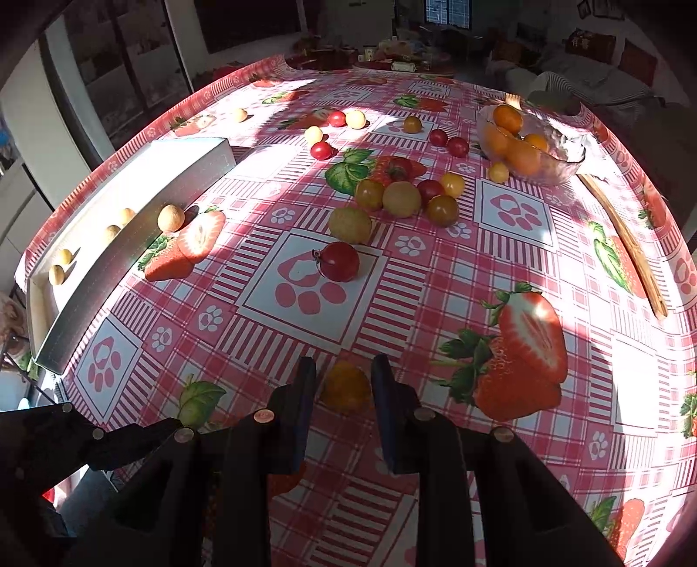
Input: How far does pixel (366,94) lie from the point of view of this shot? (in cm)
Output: 35.2 cm
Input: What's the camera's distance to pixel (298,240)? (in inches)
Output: 7.0 in
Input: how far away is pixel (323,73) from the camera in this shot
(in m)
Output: 0.496 m
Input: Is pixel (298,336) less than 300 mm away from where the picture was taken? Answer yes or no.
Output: yes
